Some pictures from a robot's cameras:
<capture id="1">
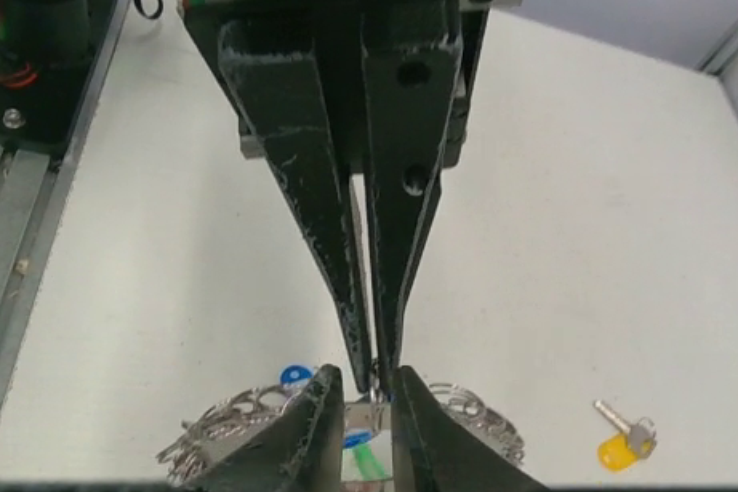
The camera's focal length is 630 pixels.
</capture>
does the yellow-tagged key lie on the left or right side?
Right
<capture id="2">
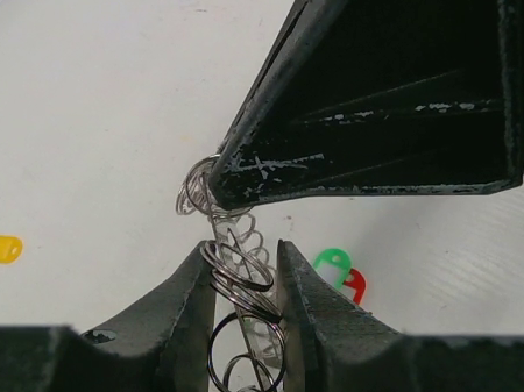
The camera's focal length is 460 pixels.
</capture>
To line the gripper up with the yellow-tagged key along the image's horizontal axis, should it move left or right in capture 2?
Left
